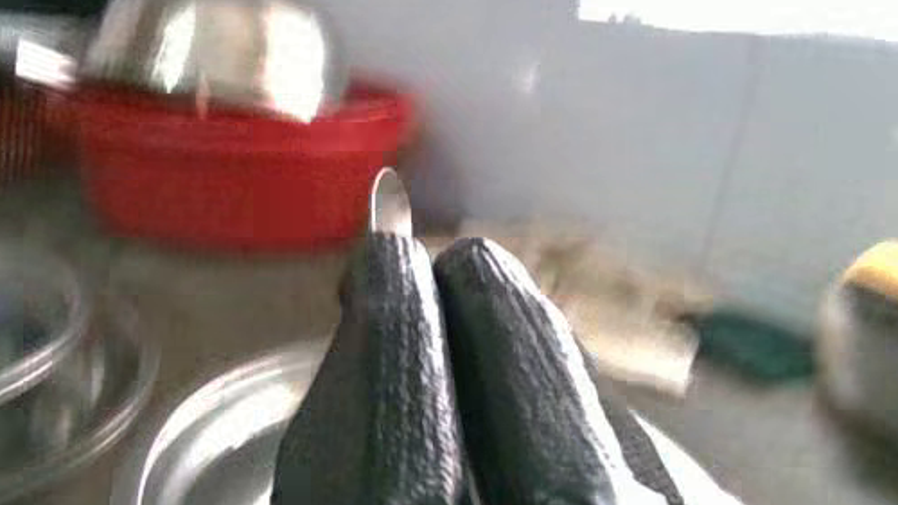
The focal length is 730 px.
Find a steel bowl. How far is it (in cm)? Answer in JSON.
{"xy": [218, 42], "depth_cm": 47.4}
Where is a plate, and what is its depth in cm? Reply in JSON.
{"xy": [191, 491], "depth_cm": 20.0}
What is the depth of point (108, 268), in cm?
45.4
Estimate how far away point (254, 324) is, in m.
0.398
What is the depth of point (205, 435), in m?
0.213
